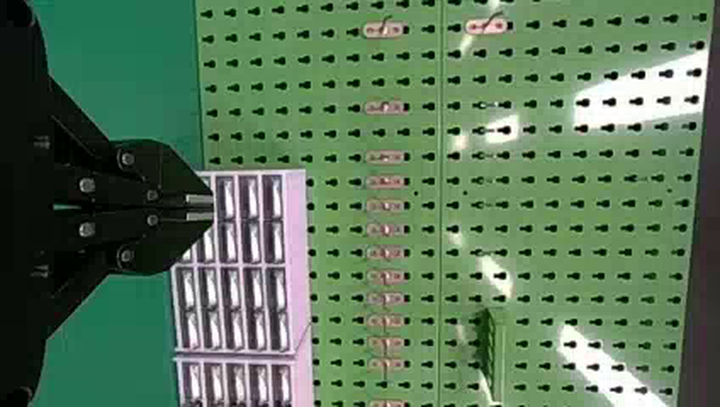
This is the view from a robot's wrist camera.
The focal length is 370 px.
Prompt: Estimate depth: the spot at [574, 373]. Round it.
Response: Roughly 77 centimeters.

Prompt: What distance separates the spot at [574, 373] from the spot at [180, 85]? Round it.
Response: I get 99 centimeters.

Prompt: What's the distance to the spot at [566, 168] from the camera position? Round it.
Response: Close to 72 centimeters.

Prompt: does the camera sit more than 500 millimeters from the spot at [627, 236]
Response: Yes

